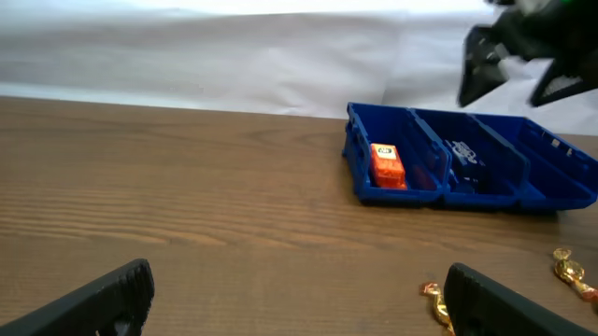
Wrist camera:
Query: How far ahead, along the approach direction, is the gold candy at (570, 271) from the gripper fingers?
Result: 18.0cm
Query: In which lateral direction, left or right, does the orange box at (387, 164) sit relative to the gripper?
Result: right
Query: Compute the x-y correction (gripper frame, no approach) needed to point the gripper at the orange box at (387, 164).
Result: right 10.5cm, down 9.9cm
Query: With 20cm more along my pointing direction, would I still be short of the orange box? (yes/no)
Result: yes
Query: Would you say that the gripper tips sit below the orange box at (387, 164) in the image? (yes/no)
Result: yes
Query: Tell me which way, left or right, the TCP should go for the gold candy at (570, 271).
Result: right
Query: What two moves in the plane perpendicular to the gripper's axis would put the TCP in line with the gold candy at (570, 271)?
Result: right 27.8cm, down 16.1cm
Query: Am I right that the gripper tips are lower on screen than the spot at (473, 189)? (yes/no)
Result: yes
